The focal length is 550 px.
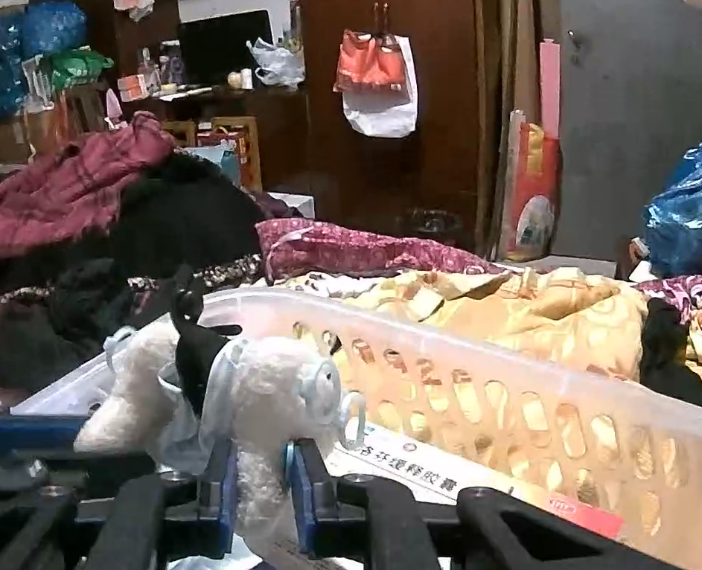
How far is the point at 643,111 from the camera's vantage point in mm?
2166

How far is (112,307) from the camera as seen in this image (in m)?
0.999

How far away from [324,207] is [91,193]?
1536 millimetres

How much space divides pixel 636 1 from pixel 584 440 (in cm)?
249.3

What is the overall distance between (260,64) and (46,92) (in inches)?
48.27

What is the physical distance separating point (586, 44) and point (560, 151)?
1.687 feet

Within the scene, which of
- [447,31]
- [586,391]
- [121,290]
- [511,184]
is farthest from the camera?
[511,184]

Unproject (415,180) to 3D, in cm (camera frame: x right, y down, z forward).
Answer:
(28.9, -46.1, 242.7)

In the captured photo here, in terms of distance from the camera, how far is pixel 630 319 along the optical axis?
95.5 cm

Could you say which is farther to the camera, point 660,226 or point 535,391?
point 660,226

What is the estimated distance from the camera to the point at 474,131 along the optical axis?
2.230 meters

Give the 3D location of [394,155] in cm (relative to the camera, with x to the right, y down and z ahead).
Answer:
(20.3, -57.2, 241.3)

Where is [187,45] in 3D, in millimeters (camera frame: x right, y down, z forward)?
(-887, -1392, 2888)

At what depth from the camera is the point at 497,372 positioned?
22.6 cm

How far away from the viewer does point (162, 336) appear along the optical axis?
0.594 ft

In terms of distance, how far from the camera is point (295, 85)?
2.533 meters

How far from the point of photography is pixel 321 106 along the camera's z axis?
2.465 m

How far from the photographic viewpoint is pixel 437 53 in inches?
84.70

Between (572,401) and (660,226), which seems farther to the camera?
(660,226)

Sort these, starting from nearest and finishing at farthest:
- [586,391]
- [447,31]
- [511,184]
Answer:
[586,391], [447,31], [511,184]

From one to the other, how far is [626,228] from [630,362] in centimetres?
176.0

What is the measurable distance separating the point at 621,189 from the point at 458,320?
1.718 meters
